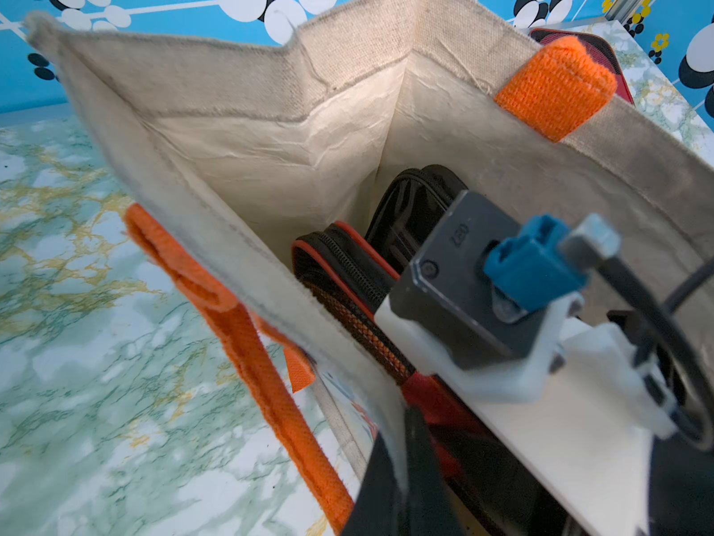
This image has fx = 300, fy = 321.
What's the depth to pixel <251, 97>?
4.9 inches
pixel <391, 185> vs pixel <38, 482>, which is further away
pixel <38, 482>
quick check: pixel <341, 288> or pixel <80, 210> closer to cam?
pixel <341, 288>
Determine whether pixel <159, 57> is positioned at a distance of less than 8 inches from the camera. Reply YES or NO.
YES
Estimate the camera's range to pixel <710, 518>.
2.9 inches
